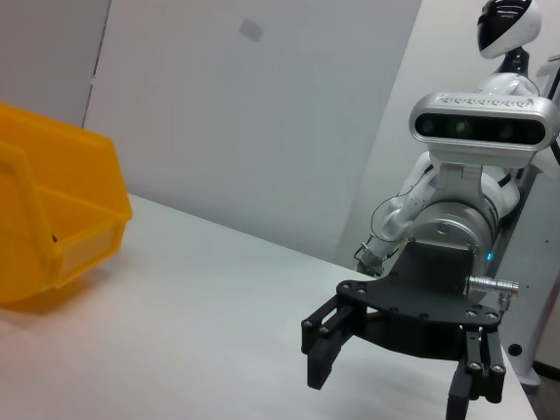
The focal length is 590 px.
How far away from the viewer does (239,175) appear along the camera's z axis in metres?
0.839

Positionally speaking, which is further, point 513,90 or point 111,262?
point 513,90

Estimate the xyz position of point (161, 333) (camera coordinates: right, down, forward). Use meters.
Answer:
(-0.092, 0.097, 0.462)

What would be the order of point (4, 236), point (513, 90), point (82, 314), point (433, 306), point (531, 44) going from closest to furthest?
point (433, 306) < point (4, 236) < point (82, 314) < point (513, 90) < point (531, 44)

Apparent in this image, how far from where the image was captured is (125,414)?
1.154 ft

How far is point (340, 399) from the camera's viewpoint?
0.449 metres

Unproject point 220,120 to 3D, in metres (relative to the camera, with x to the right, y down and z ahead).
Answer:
(-0.083, -0.125, 0.828)

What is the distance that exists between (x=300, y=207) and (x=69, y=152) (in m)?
0.387

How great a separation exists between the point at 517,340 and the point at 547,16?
1248mm

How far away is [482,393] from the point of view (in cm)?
31.1

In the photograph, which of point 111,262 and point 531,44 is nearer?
point 111,262

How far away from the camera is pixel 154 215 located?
77.1 cm

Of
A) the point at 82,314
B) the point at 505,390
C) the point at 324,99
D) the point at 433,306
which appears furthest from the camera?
the point at 324,99

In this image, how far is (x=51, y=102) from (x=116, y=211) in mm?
314

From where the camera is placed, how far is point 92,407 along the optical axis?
13.72 inches

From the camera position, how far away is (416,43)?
95.33 inches

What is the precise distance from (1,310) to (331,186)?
1.623 feet

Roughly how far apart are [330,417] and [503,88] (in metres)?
1.644

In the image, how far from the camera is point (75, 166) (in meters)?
0.516

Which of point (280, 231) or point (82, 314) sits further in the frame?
point (280, 231)

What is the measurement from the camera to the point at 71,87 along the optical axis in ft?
2.607

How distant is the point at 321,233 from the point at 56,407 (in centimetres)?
54.0

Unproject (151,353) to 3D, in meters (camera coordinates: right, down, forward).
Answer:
(-0.092, 0.104, 0.428)
